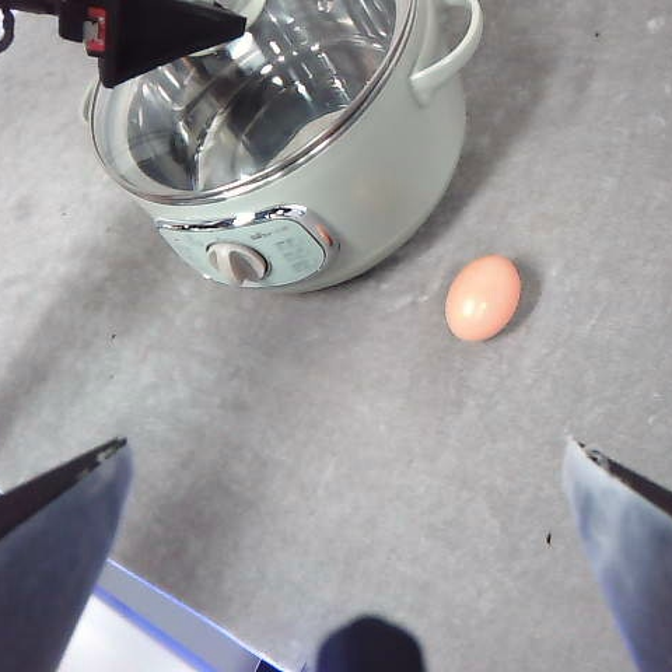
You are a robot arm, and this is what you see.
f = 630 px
If I slice the image with a vertical cut through the gripper, which piece, left or right, would not contain the egg near (x=483, y=293)?
left
If the robot turns its camera a little to the right, does the egg near (x=483, y=293) move toward the middle of the view?
yes
